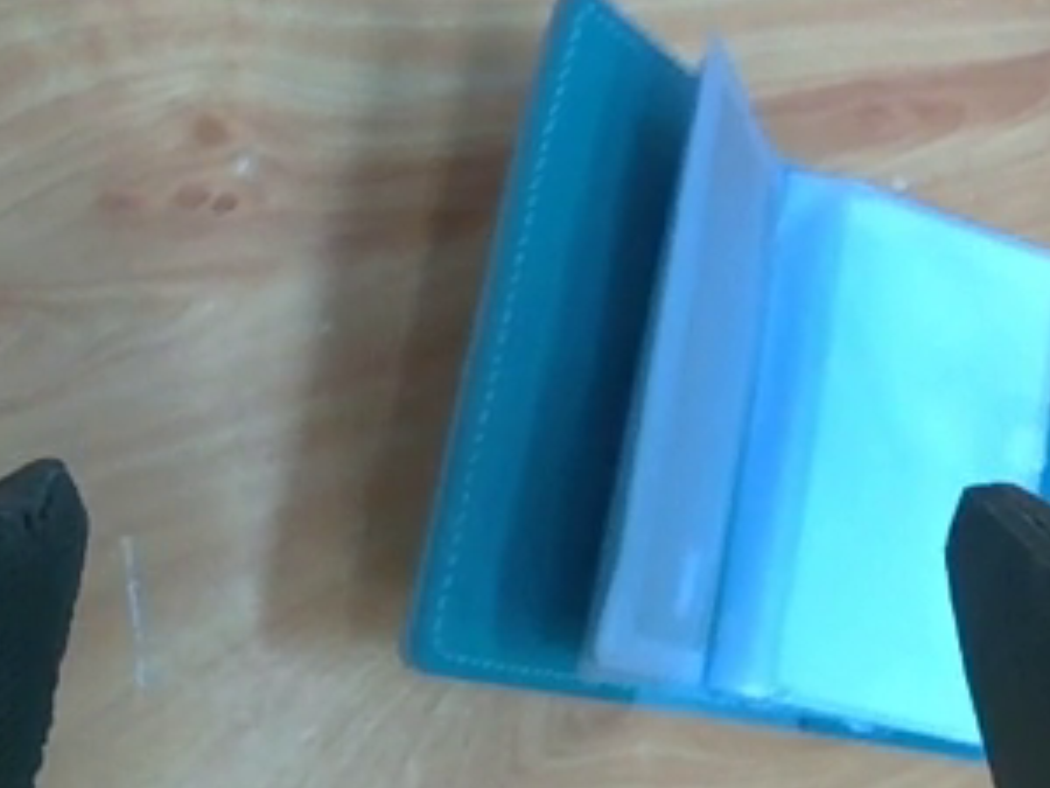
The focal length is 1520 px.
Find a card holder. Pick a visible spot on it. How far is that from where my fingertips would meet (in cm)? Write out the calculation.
Where the fingertips would meet: pixel (516, 495), depth ≈ 14.9 cm
Card holder: pixel (593, 457), depth ≈ 23.0 cm
Ahead = object depth − fingertip depth = 23.0 − 14.9 = 8.1 cm
Right of the fingertips ≈ 1.1 cm
Down from the fingertips ≈ 0.4 cm
Total distance = √(ahead² + right² + down²) = √(8.1² + 1.1² + 0.4²) = 8.2 cm
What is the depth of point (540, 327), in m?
0.22
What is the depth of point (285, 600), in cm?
23.1
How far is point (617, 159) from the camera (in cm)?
23.4
